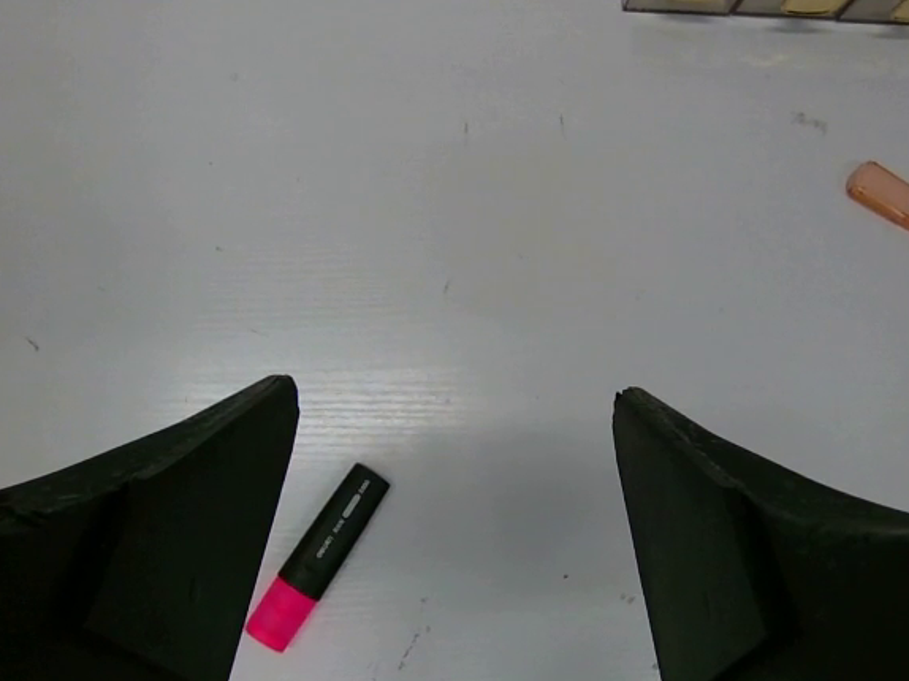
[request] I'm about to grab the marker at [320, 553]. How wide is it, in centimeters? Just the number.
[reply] 2.6
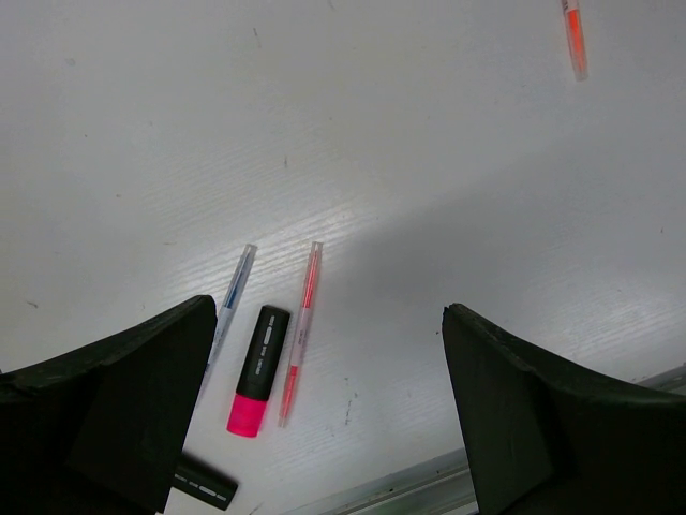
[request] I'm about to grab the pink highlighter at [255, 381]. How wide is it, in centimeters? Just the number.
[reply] 2.5
